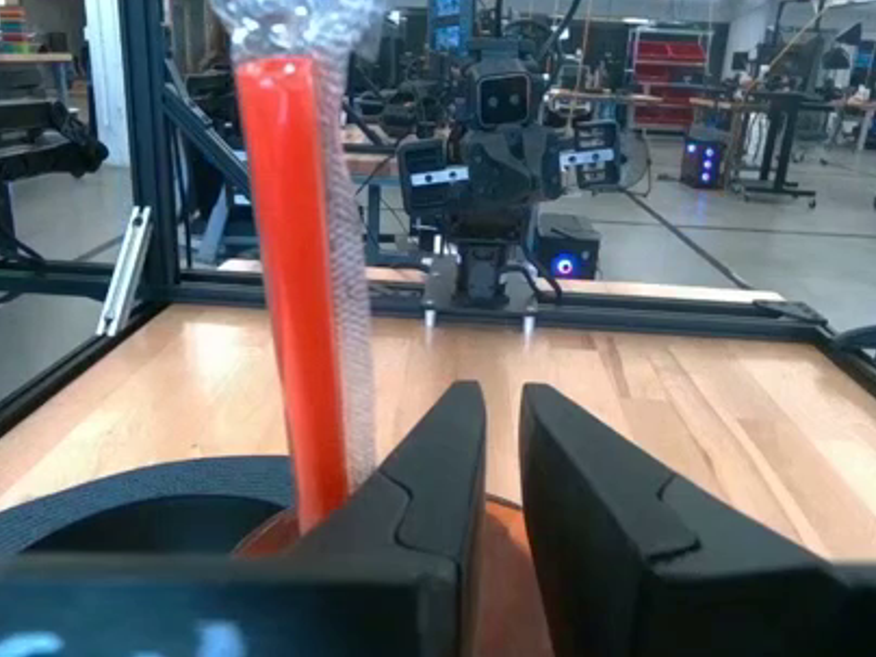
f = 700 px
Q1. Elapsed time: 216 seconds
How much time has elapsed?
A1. 216 seconds have elapsed.

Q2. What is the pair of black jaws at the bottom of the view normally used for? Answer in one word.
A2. Gripping

Q3. How do I reposition the tool tip sideways and up or down so it's aimed at the point at (293, 246)?
A3. left by 1.1 inches; up by 1.3 inches

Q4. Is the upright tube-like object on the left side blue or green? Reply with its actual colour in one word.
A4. Red

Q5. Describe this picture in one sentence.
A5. A black gripper reaches over a wooden work surface beside an upright red object with clear plastic wrap, with a robot and workshop equipment in the background.

